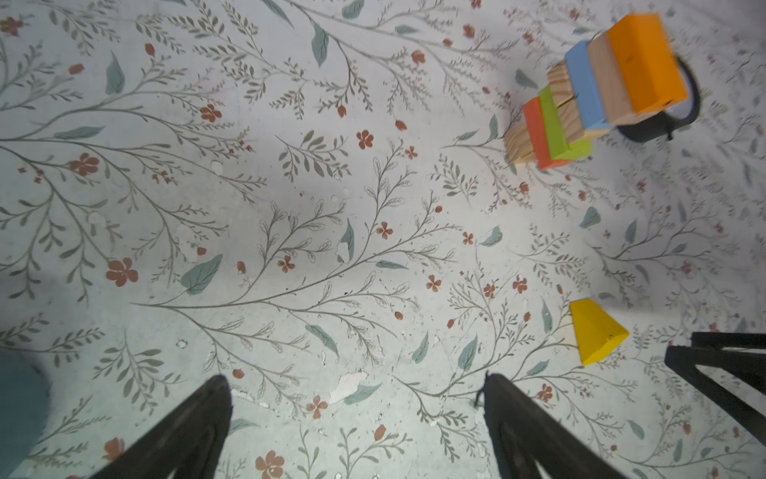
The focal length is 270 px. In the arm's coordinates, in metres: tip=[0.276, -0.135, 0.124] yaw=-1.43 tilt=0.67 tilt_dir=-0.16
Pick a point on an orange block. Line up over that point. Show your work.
Orange block: at (644, 57)
Spot straight below the gripper: (322, 333)
Gap right in the image ≈ 0.187 m
Gap up in the image ≈ 0.165 m
Image right, in the arm's axes = (cos(yaw), sin(yaw)) = (cos(-1.43), sin(-1.43)) = (0.140, -0.990)
Image up, in the arm's axes = (-sin(yaw), cos(yaw)) = (0.990, 0.140)
Move = gap right × image right + gap up × image up = 0.187 × (0.140, -0.990) + 0.165 × (0.990, 0.140) = (0.190, -0.162) m
New position = tip + move = (0.276, -0.135) + (0.190, -0.162) = (0.466, -0.297) m
Distance to move = √(0.190² + (-0.162)²) = 0.250 m
Lined up already (within 0.02 m)? 0.250 ≥ 0.02, so no
